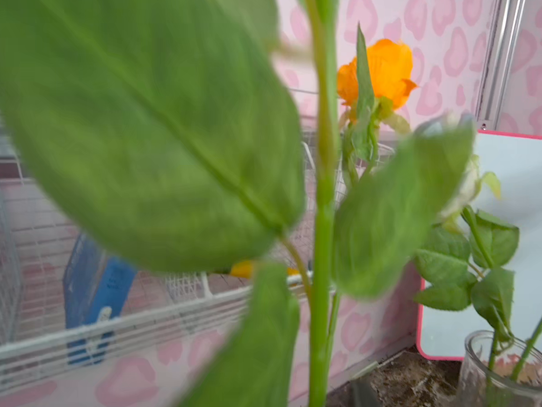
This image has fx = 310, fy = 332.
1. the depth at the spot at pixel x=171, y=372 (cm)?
Somewhere near 35.9 cm.
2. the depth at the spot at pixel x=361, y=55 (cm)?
Somewhere near 21.7 cm.
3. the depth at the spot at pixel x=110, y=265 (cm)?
Somewhere near 18.4 cm.
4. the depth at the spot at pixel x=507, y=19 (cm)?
Somewhere near 50.7 cm.
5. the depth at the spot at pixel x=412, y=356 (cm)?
Somewhere near 52.9 cm.
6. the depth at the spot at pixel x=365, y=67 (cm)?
Somewhere near 21.7 cm.
